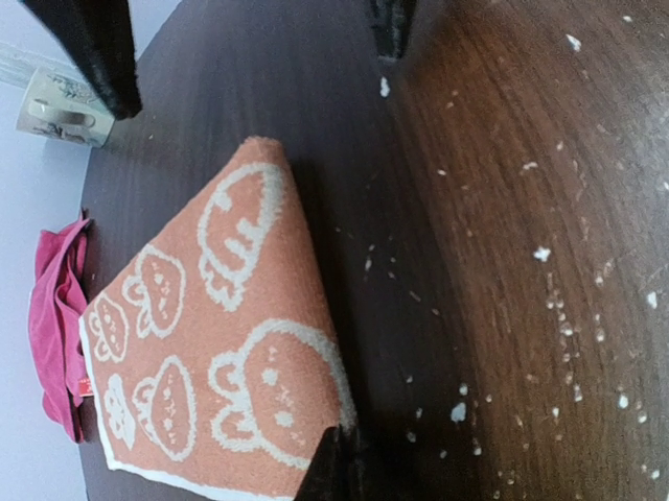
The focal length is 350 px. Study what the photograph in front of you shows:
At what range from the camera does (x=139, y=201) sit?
0.242 metres

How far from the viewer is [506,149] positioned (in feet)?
0.272

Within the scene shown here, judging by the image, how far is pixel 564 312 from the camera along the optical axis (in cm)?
6.9

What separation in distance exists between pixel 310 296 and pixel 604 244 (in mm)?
81

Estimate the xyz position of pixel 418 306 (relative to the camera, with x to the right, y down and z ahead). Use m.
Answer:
(0.020, 0.012, 0.092)

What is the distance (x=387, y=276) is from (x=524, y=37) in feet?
0.280

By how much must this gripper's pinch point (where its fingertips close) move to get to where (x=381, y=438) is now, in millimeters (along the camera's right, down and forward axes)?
(10, -2, -1)

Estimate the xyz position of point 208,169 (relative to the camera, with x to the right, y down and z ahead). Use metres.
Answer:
(-0.073, -0.049, 0.175)

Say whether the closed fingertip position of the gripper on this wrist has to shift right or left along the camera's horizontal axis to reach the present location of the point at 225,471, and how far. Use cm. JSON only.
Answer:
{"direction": "left", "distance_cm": 4.6}

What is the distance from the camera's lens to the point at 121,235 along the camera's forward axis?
10.30 inches

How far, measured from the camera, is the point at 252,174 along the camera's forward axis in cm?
11.5

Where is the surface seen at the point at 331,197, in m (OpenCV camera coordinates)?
(-0.004, -0.022, 0.118)

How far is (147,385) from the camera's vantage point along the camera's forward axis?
0.157m

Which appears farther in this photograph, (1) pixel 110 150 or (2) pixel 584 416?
(1) pixel 110 150

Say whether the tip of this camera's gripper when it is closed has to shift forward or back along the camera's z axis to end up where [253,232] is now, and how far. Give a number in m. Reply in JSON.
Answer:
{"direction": "forward", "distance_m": 0.020}

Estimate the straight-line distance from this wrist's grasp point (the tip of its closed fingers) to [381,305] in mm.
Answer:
42

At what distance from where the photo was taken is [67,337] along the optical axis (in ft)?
1.026

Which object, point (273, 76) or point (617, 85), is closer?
point (617, 85)

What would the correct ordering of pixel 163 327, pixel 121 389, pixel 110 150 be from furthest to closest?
pixel 110 150 → pixel 121 389 → pixel 163 327

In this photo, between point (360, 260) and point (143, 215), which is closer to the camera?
point (360, 260)

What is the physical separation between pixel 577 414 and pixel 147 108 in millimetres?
379

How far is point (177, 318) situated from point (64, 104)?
0.406 m

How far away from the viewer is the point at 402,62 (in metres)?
0.108

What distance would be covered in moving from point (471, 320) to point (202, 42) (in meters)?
0.286

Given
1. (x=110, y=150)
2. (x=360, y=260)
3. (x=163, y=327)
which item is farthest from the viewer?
(x=110, y=150)

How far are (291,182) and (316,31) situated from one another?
85 mm

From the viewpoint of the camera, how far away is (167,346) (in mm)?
149
